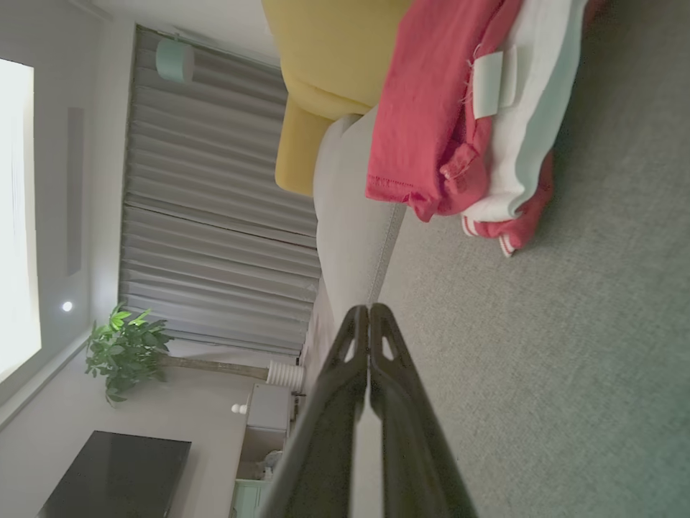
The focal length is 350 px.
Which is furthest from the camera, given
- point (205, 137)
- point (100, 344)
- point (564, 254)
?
point (205, 137)

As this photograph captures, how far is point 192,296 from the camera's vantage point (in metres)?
3.959

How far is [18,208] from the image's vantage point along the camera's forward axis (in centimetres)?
252.0

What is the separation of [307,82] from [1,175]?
227.9 centimetres

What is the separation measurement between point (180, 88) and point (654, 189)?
390.2 cm

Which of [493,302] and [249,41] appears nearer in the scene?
[493,302]

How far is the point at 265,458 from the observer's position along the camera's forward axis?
2.685 metres

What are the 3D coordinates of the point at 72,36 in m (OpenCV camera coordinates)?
(-2.042, -1.671, 2.795)

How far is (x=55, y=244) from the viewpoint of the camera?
306.7 centimetres

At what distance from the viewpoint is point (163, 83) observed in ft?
10.930

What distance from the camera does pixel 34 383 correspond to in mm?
2896

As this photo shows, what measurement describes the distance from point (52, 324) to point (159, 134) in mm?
1975

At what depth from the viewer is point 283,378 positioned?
3.426 metres

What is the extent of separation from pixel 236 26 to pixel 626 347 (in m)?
2.687

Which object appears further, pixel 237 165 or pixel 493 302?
pixel 237 165

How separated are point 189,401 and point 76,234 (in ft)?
6.052

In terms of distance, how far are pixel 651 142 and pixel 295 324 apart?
419.1 centimetres

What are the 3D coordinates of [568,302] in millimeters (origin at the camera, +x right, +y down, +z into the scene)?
(94, 18, 142)

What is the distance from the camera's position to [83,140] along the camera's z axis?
3.186 meters

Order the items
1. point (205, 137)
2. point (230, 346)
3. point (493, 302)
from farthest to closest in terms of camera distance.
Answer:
point (230, 346), point (205, 137), point (493, 302)

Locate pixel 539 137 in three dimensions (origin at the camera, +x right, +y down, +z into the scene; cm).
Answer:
(8.1, -5.1, 14.7)

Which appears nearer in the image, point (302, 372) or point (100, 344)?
point (100, 344)

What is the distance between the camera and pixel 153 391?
3.162 meters
